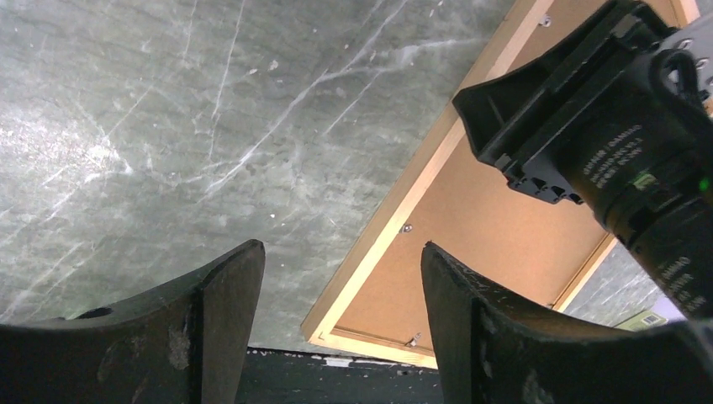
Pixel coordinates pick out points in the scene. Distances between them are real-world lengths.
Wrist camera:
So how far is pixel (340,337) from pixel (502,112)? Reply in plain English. Best guess: 0.221 m.
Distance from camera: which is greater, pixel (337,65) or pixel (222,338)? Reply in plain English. Pixel (337,65) is further.
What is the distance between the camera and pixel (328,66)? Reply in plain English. It's about 0.235 m away.
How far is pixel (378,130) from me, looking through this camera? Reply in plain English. 0.271 m or so.
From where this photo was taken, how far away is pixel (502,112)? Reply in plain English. The depth is 0.223 m.
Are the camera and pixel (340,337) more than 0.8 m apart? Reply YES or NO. NO
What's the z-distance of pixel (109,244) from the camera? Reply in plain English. About 0.224 m.
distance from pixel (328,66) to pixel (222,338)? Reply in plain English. Roughly 0.185 m.
